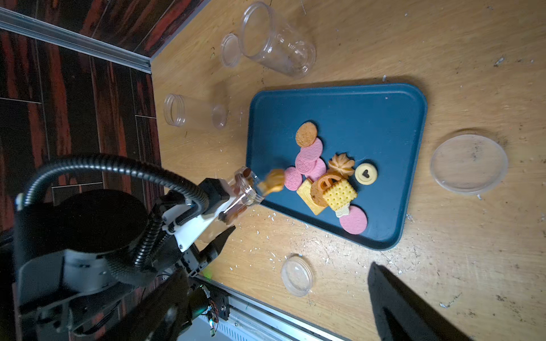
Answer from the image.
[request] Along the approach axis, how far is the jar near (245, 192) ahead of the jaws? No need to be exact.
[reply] 16 cm
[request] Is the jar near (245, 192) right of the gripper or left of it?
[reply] left
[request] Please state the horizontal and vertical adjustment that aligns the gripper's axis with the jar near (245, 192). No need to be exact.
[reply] 5 cm left, 6 cm down
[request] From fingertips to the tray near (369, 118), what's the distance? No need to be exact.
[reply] 26 cm
